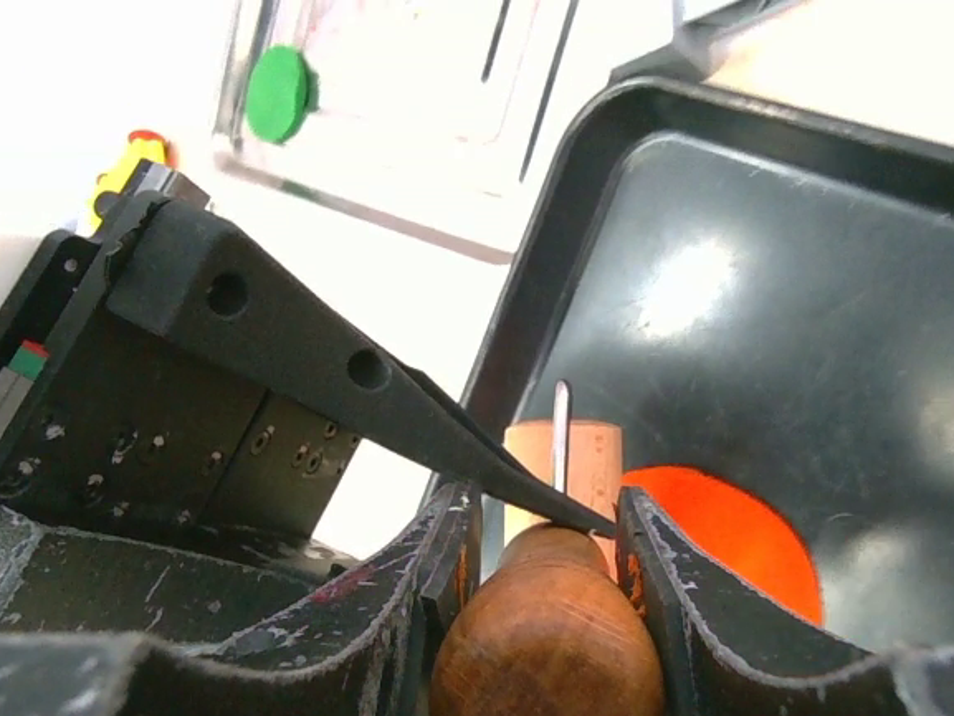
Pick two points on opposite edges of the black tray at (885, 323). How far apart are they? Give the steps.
Physical size ≈ 14.6 cm
Edges: (823, 587), (933, 146)
Size in the image = √((933 − 823)² + (587 − 146)²) = 455 px
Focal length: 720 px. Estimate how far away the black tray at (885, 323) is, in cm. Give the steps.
Depth = focal length × physical size ÷ size in the image = 720 × 14.6 ÷ 455 = 23.1 cm
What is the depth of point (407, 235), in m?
0.389
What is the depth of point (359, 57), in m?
0.423
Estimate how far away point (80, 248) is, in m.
0.120
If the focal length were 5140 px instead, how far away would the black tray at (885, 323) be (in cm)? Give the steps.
Depth = focal length × physical size ÷ size in the image = 5140 × 14.6 ÷ 455 = 164.9 cm
